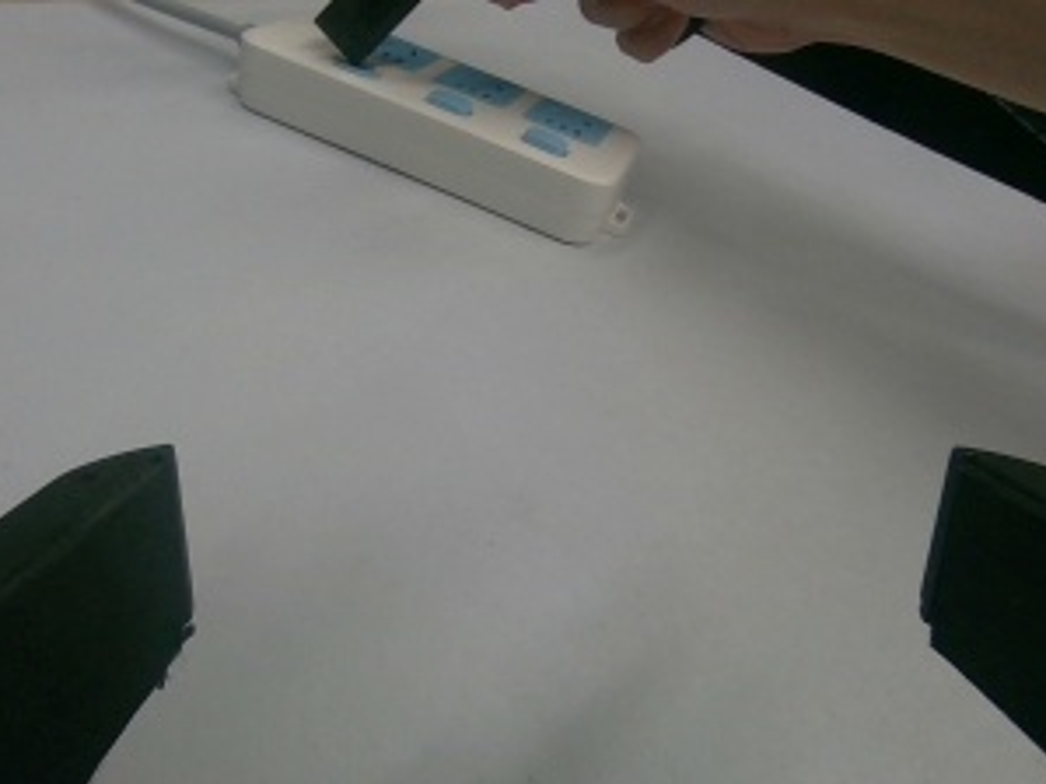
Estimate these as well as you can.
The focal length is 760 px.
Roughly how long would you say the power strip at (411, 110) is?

0.166 m

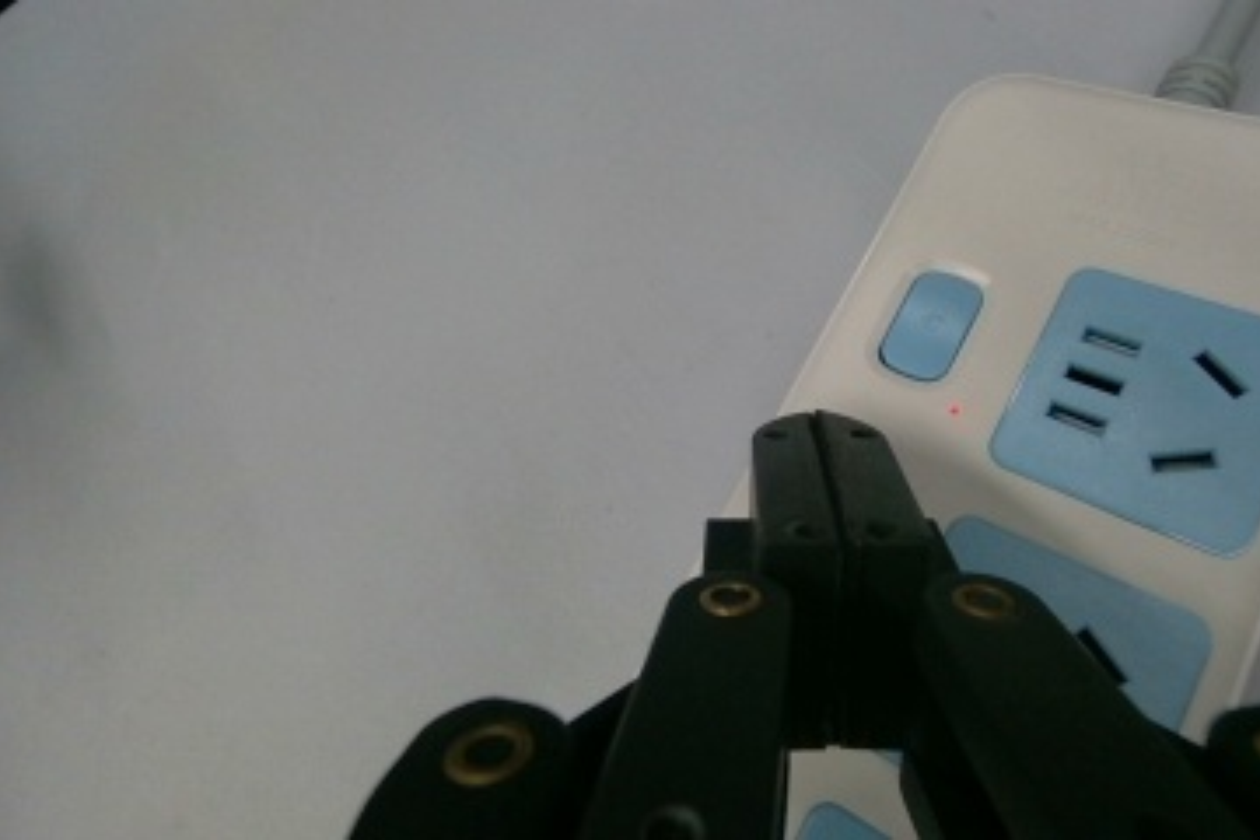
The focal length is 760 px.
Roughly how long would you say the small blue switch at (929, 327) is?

0.018 m

